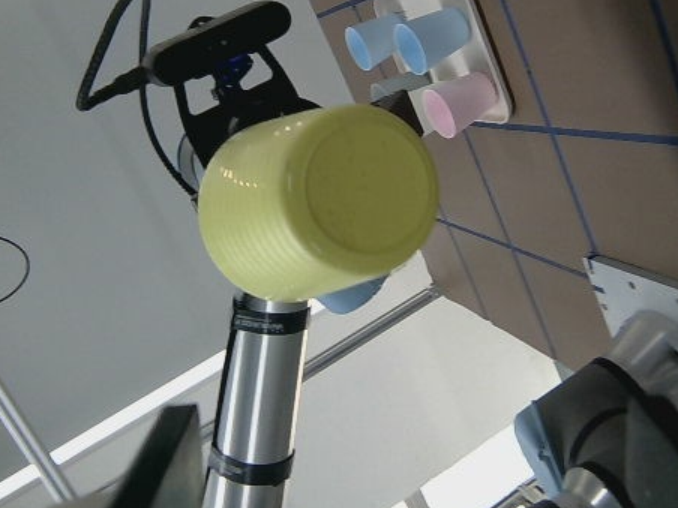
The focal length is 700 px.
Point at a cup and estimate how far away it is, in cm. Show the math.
Position in the image: (453, 104)
Opposite edges: (430, 119), (491, 81)
Apparent size = sqrt((491 - 430)^2 + (119 - 81)^2) = 72 px
Physical size: about 9.9 cm
Depth = focal length * physical size / apparent size = 700 * 9.9 / 72 = 96.2 cm
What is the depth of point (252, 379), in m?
0.568
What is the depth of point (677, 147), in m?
0.710
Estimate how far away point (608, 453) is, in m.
0.706
